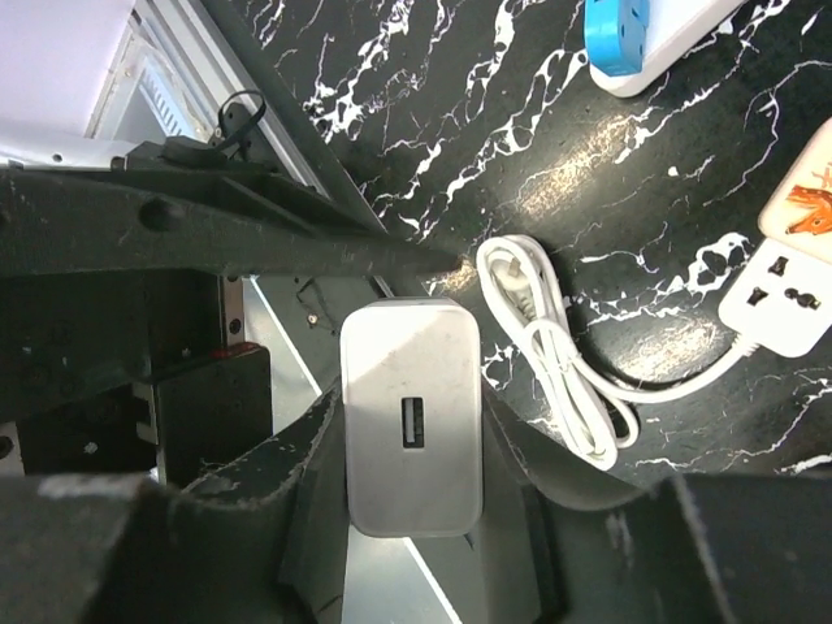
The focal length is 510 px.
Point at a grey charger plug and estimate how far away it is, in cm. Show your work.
Location: (411, 382)
Edges: (409, 299), (414, 536)
Apparent size = sqrt((414 - 409)^2 + (536 - 299)^2) = 237 px
Actual size: about 5.4 cm
Depth = focal length * actual size / apparent size = 510 * 5.4 / 237 = 11.6 cm
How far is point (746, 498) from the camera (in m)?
0.033
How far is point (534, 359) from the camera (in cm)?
34.8
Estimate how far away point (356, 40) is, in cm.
43.0
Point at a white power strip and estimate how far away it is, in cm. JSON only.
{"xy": [680, 22], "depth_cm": 27.0}
